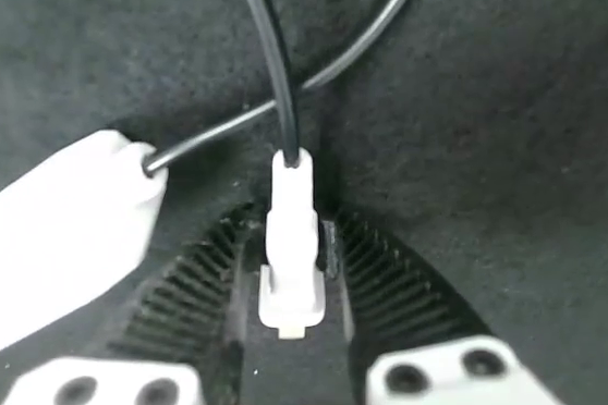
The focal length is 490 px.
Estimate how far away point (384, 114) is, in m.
0.102
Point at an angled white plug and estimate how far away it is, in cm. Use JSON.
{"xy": [69, 228], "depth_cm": 9.4}
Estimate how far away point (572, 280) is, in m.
0.126
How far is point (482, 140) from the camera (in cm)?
10.4
